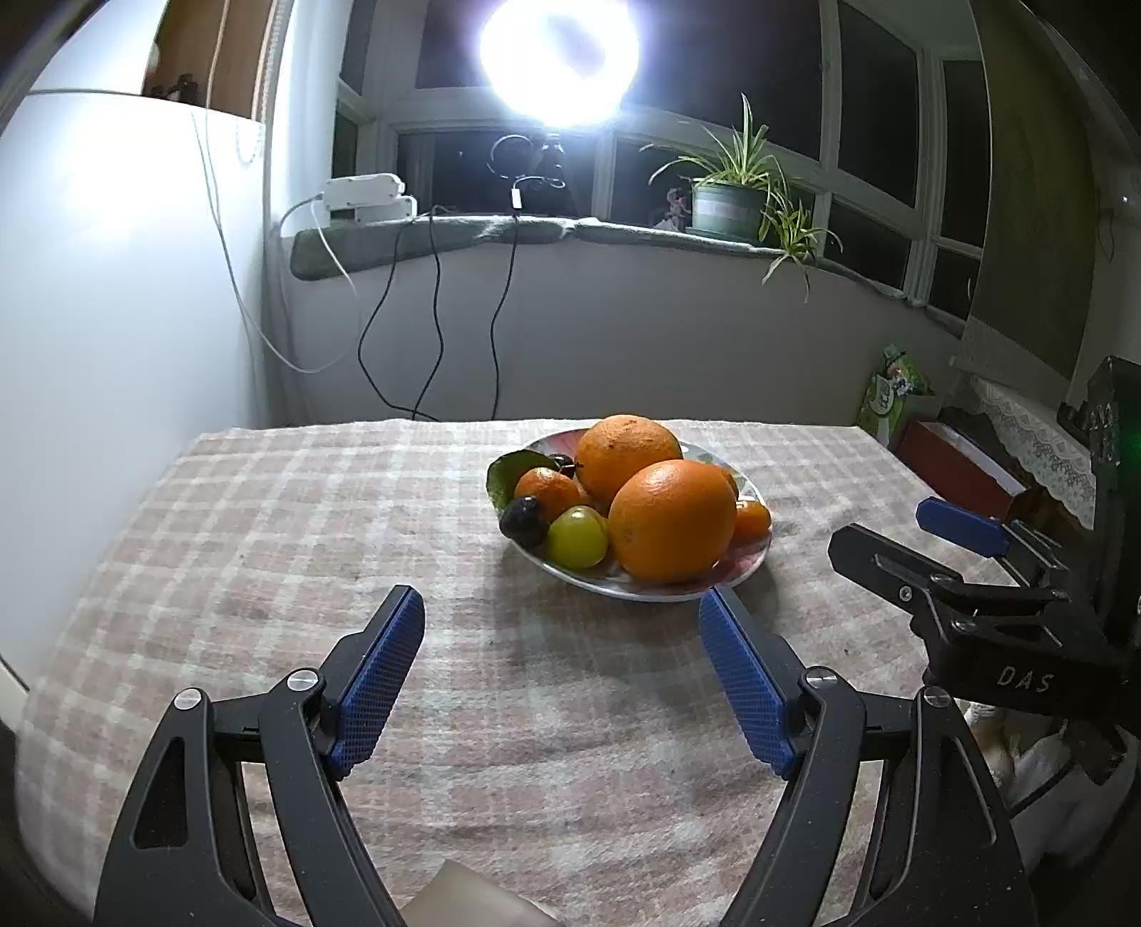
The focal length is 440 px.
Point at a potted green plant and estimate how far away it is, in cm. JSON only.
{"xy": [734, 191], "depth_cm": 60.8}
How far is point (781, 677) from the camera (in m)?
0.07
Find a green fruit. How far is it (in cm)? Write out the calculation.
Position in the image: (576, 542)
Endpoints: (547, 537), (607, 537)
Apparent size = 607 − 547 = 60 px
Real size ≈ 3.1 cm
Distance from the camera = focal length × real size / apparent size = 440 × 3.1 / 60 = 22.7 cm
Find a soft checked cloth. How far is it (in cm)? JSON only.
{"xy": [564, 748], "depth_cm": 16.3}
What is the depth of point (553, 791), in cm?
14.5
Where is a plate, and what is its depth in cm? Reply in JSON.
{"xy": [742, 561], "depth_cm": 23.2}
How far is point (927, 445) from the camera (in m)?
0.70
